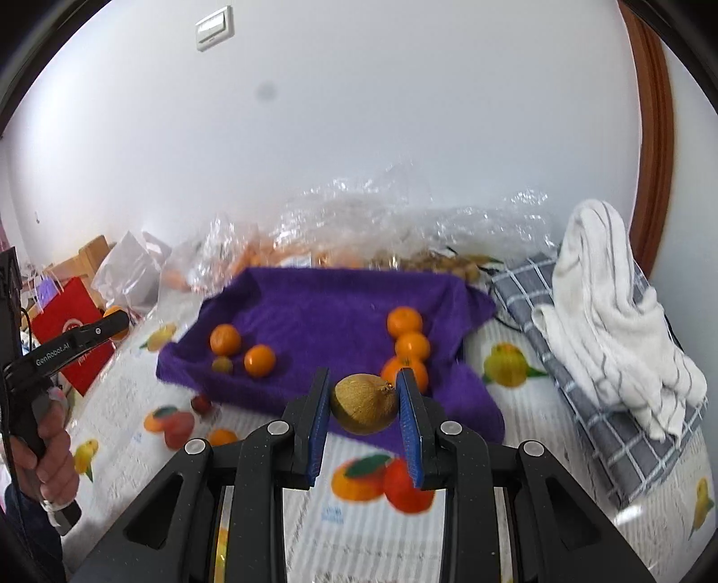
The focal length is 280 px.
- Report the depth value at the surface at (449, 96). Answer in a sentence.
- The estimated depth of the surface at (449, 96) from the camera is 0.311 m.
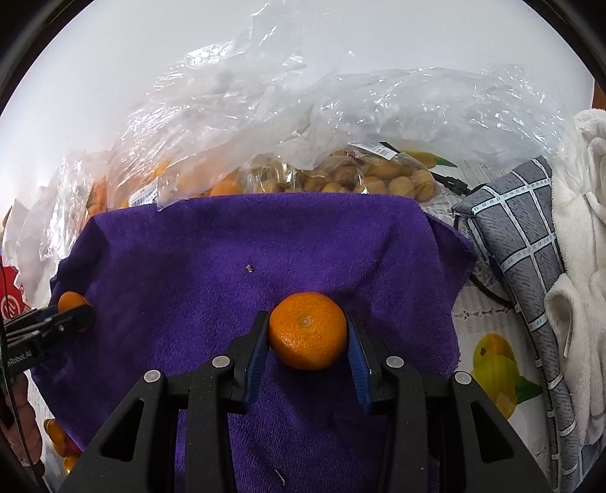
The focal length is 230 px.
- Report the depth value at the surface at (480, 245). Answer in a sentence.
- The estimated depth of the surface at (480, 245) from the camera is 0.138 m.
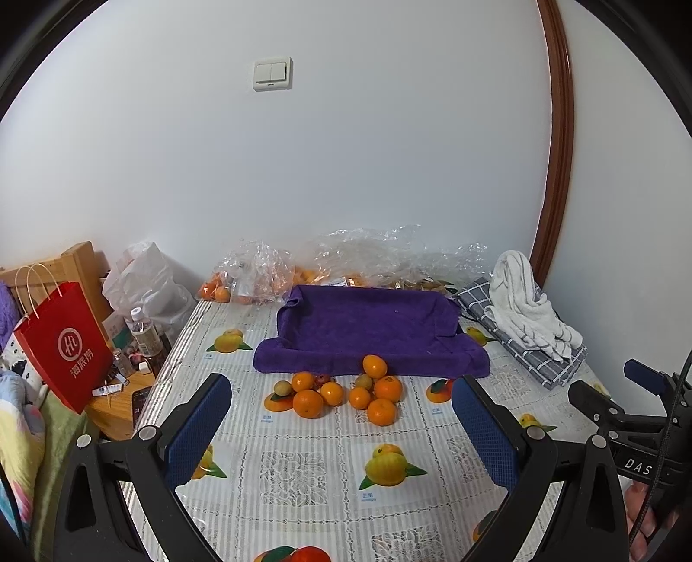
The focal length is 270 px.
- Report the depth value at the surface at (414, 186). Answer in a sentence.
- The estimated depth of the surface at (414, 186) from the camera is 0.585 m.
